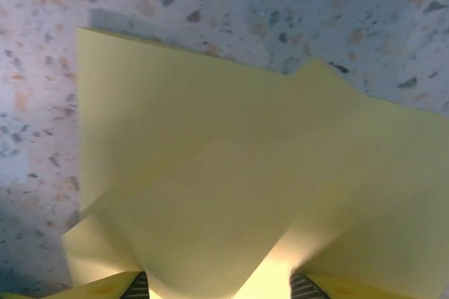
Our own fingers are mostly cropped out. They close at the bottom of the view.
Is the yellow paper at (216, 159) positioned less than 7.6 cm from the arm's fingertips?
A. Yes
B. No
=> A
